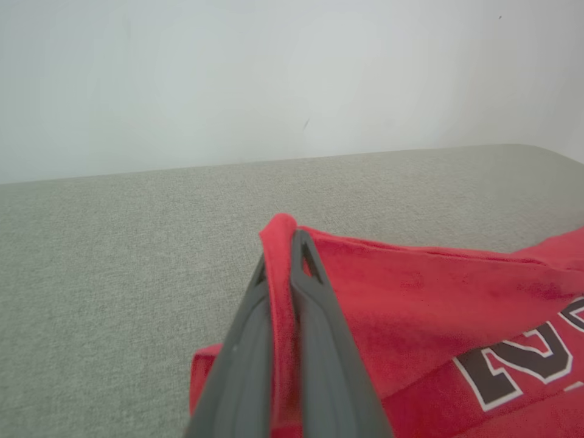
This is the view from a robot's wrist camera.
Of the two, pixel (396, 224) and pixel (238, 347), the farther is pixel (396, 224).
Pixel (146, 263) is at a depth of 20.1 centimeters.
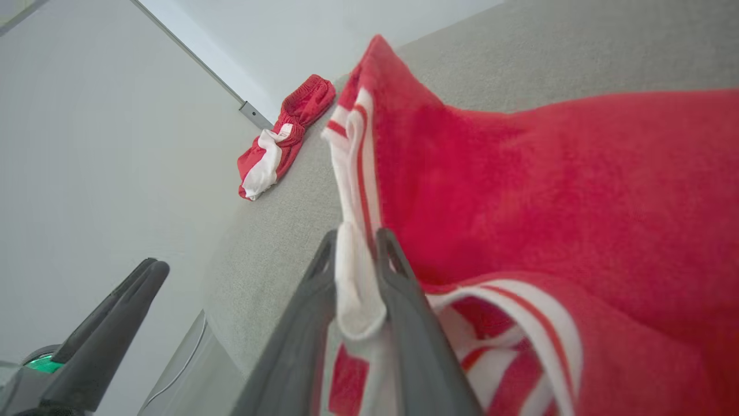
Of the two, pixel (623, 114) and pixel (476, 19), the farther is pixel (476, 19).
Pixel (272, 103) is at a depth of 102.6 centimeters.
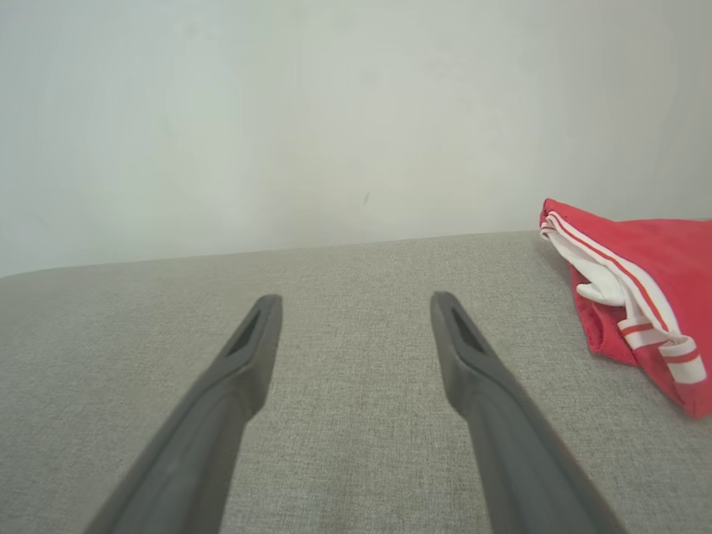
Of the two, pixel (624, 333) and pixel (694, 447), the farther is pixel (624, 333).
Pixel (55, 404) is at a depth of 23.9 centimeters.
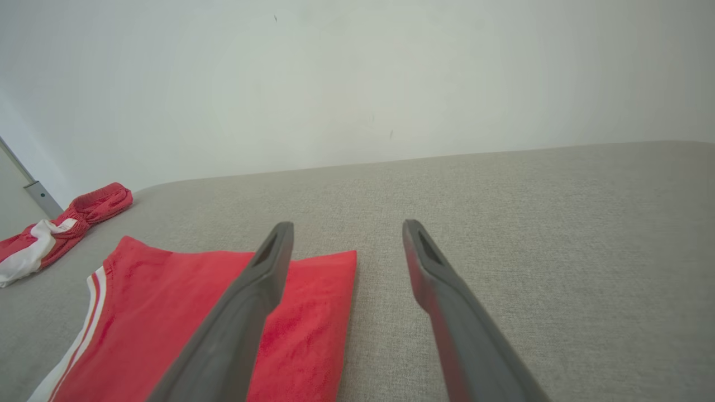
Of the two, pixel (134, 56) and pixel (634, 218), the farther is pixel (134, 56).
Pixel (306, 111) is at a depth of 57.7 centimeters.
